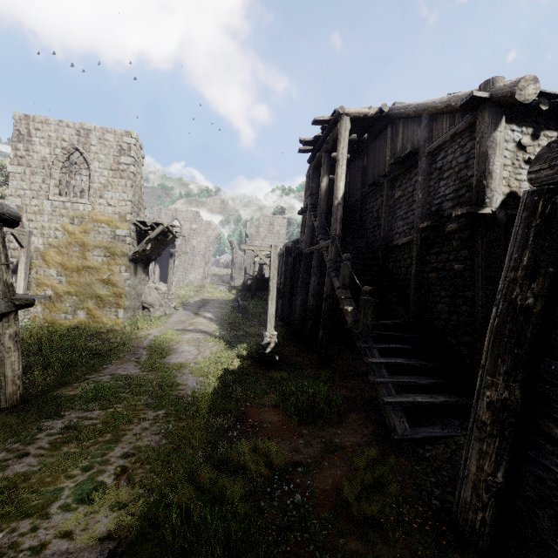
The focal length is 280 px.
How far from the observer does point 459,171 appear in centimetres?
781

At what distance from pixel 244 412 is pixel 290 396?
1.26 meters

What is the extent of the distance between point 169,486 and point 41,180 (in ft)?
58.7

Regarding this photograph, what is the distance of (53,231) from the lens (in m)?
15.4

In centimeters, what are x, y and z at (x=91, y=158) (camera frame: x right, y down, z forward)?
(-1060, -684, 1581)

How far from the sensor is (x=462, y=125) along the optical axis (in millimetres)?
7738

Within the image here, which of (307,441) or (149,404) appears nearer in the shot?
(307,441)

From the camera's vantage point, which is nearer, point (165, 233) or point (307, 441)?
point (307, 441)

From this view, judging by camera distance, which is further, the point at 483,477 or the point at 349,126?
the point at 349,126

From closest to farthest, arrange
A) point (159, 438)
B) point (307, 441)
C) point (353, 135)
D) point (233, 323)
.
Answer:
point (159, 438), point (307, 441), point (353, 135), point (233, 323)

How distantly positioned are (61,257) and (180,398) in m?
13.1

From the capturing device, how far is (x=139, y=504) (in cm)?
398

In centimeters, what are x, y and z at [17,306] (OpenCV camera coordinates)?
(-643, 67, 685)

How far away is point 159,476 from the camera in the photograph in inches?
180

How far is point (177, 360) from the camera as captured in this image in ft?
34.5

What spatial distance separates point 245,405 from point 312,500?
3.50 meters

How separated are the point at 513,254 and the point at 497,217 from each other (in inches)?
149

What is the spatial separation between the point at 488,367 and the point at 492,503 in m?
1.65

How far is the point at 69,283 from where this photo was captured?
50.8ft

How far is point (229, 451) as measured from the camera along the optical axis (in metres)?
5.50

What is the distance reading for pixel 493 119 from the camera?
6.78m

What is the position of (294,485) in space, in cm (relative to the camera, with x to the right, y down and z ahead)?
(26, 348, 471)

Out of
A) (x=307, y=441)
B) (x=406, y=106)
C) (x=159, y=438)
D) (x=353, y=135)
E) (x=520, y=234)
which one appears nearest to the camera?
(x=520, y=234)
